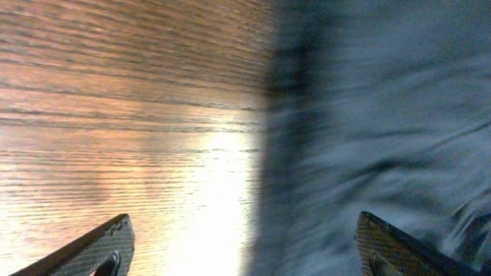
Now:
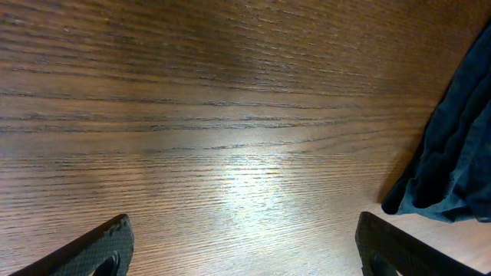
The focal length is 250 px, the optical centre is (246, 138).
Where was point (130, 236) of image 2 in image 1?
on the gripper
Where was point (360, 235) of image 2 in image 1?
on the gripper
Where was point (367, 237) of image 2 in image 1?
on the gripper
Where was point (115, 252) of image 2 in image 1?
on the gripper
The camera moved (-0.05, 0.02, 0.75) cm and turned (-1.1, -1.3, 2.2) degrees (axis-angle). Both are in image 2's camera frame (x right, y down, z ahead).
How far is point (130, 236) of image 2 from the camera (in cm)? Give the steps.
In image 1: it moves with the camera, so can't triangulate
Estimated depth ≈ 9.6 cm
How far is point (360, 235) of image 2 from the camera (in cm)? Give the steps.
In image 1: it moves with the camera, so can't triangulate
Estimated depth ≈ 9.3 cm
